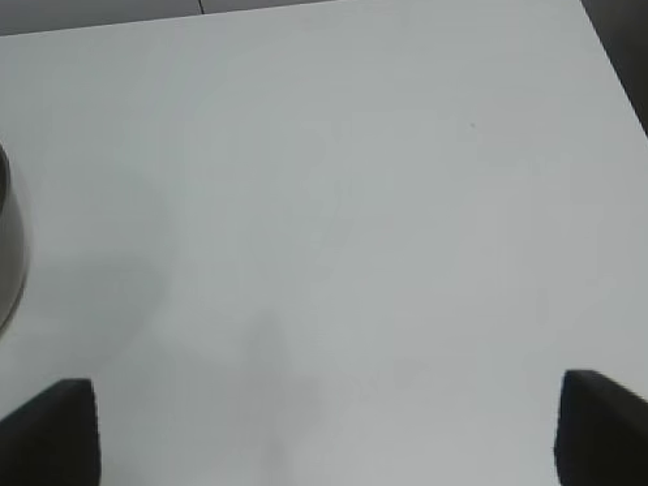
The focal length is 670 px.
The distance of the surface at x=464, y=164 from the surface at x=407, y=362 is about 0.166 m.
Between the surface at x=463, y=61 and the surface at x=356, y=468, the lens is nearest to the surface at x=356, y=468.
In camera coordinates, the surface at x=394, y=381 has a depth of 0.348 m.
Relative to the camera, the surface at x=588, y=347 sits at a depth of 0.356 m.
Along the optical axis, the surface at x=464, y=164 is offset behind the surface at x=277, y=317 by 0.079 m.
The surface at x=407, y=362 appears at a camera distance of 0.355 m.
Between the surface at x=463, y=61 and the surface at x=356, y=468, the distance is 0.352 m.
